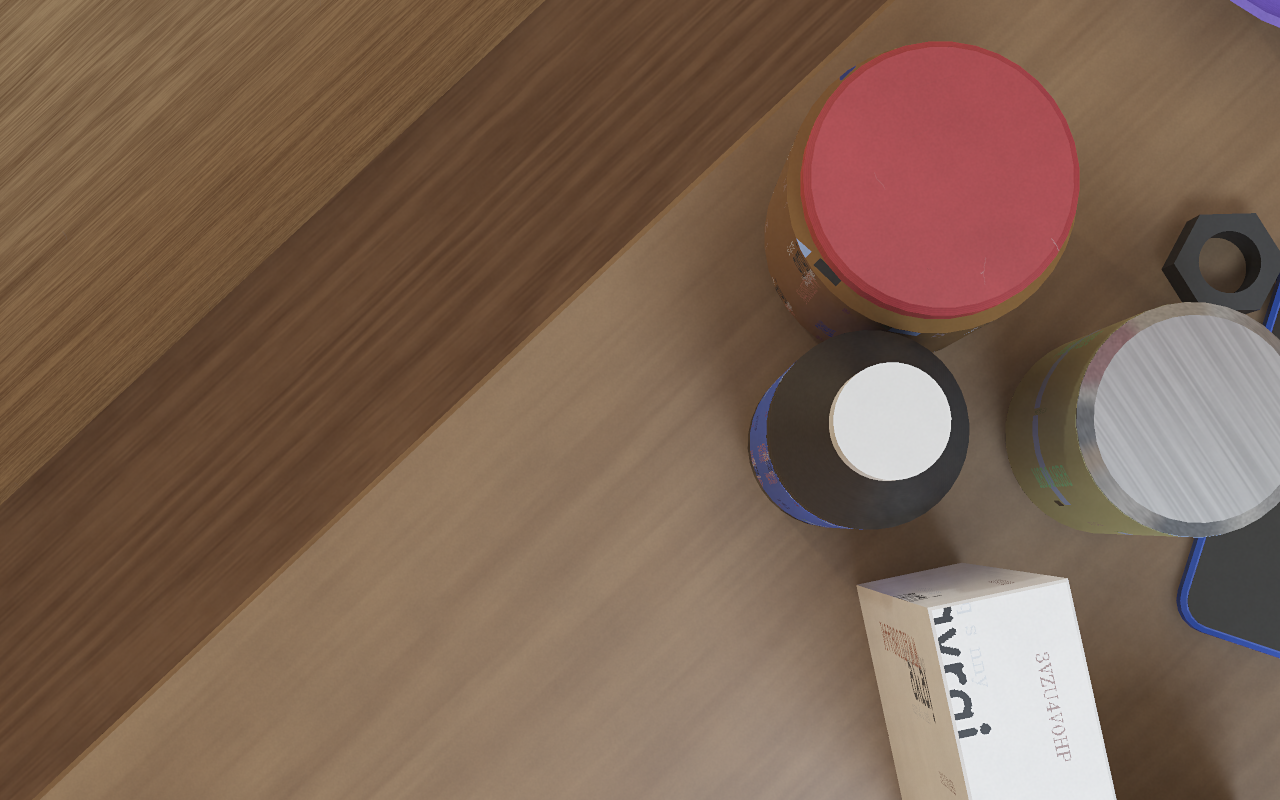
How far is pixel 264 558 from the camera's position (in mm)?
1554

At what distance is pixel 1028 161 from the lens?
57.1cm

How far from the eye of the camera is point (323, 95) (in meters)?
1.33

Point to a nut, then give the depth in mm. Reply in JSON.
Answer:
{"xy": [1247, 242], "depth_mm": 691}

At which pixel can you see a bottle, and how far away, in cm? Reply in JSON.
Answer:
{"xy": [860, 433], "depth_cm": 52.8}

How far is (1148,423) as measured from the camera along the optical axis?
1.895 feet

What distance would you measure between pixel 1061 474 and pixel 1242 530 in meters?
0.10

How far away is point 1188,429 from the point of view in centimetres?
57.8

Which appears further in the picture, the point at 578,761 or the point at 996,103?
the point at 578,761

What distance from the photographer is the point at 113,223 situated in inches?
47.62

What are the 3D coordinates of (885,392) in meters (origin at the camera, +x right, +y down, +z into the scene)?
(0.062, -0.002, 0.529)

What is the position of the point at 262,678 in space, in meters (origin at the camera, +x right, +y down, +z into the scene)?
(-0.126, 0.093, 0.695)

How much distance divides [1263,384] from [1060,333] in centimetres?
12.8

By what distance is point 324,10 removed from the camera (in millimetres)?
1188

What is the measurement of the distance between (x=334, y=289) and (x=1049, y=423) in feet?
3.32

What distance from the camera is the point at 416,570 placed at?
2.287 feet

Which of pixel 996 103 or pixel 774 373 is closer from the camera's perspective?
pixel 996 103

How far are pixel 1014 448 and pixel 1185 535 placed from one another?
107 millimetres
